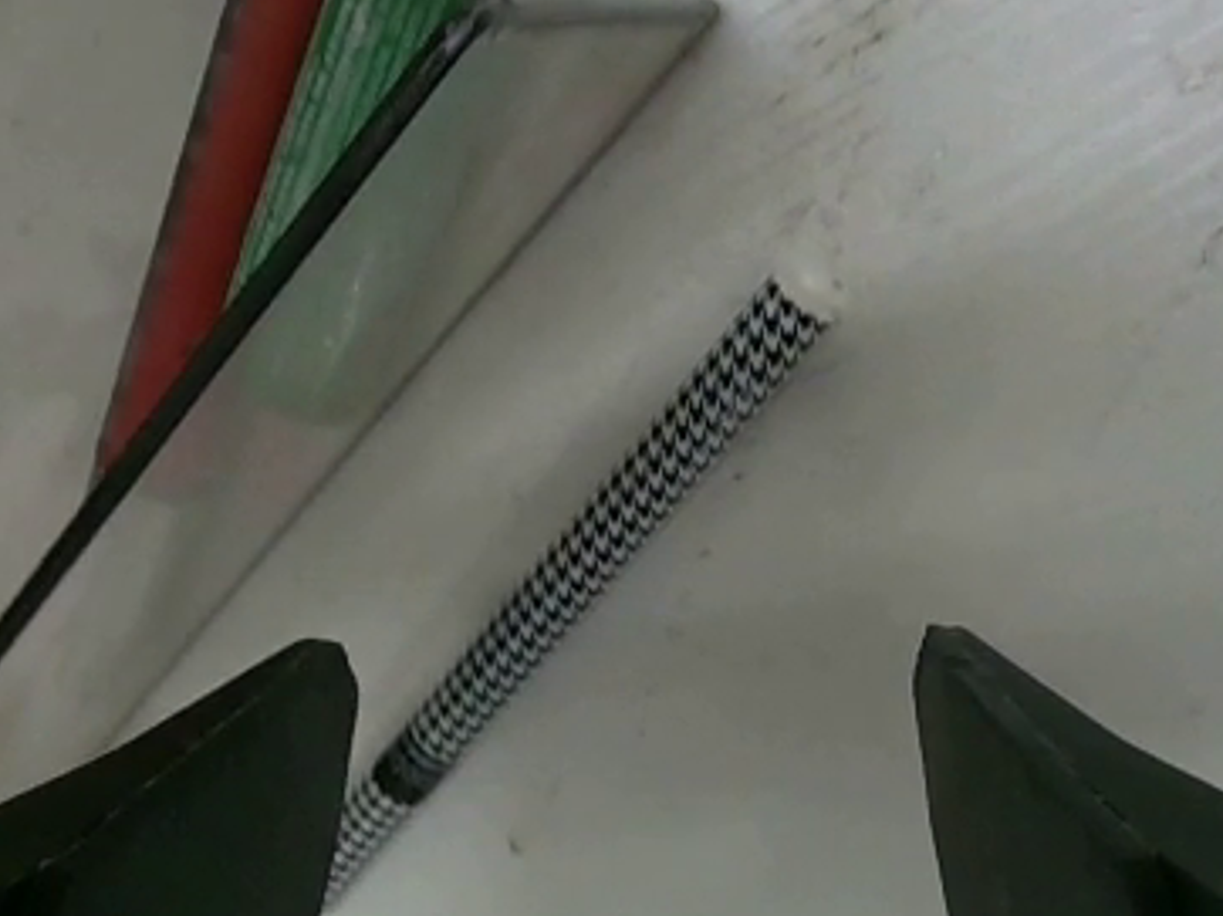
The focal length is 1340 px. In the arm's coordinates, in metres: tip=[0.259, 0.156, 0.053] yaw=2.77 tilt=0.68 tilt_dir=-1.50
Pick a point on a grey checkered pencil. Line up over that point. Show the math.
Grey checkered pencil: pixel (589, 542)
Going straight down, the gripper lands at: (712, 579)
Error right in the image ≈ -0.015 m
Error up in the image ≈ 0.006 m
Image right, in the arm's axes = (cos(yaw), sin(yaw)) = (cos(2.77), sin(2.77)) = (-0.932, 0.363)
Image up, in the arm's axes = (-sin(yaw), cos(yaw)) = (-0.363, -0.932)
Move = error right * image right + error up * image up = -0.015 * (-0.932, 0.363) + 0.006 * (-0.363, -0.932) = (0.012, -0.011) m
Goal = tip + move = (0.259, 0.156) + (0.012, -0.011) = (0.271, 0.145) m
Length of the move = sqrt(0.012^2 + (-0.011)^2) = 0.016 m
Lined up to begin with (within 0.02 m)? 0.016 < 0.02, so yes
